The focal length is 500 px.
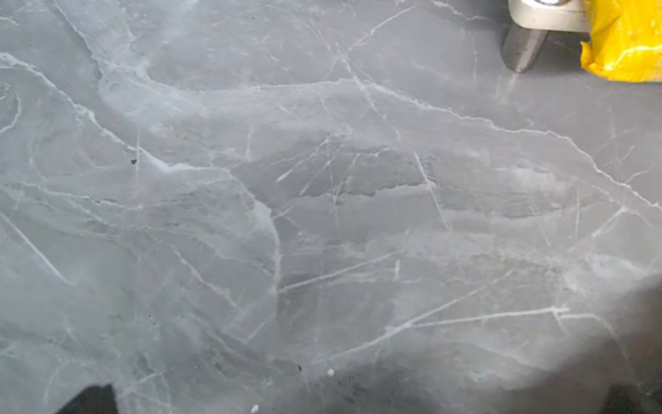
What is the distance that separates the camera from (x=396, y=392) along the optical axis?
10.32 inches

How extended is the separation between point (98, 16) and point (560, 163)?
33.4 centimetres

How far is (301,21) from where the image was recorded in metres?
0.352

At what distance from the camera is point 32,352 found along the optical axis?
0.912 feet

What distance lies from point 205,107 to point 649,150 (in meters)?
0.290

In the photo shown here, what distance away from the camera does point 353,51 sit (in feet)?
1.114

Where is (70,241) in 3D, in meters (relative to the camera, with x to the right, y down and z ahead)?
(-0.145, 0.015, 0.298)

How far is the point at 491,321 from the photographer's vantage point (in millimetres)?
272

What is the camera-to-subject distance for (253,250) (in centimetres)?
29.1

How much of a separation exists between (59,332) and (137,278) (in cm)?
4.3

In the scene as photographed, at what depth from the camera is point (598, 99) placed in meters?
0.319

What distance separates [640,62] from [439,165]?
0.401 ft

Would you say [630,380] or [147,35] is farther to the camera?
[147,35]

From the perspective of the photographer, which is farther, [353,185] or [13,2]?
[13,2]

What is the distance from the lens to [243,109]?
326 millimetres

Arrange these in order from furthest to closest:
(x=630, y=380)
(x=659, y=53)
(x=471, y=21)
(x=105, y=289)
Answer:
(x=471, y=21), (x=105, y=289), (x=630, y=380), (x=659, y=53)

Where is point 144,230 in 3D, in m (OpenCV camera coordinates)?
(-0.105, 0.010, 0.298)

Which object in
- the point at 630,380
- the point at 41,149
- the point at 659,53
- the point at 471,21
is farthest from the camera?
the point at 471,21

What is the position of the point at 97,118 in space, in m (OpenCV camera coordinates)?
(-0.149, -0.056, 0.327)

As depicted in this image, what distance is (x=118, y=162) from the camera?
1.033ft

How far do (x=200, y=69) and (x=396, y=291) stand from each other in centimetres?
19.0

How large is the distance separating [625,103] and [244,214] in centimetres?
25.9

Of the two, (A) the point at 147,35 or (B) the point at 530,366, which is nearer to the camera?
(B) the point at 530,366
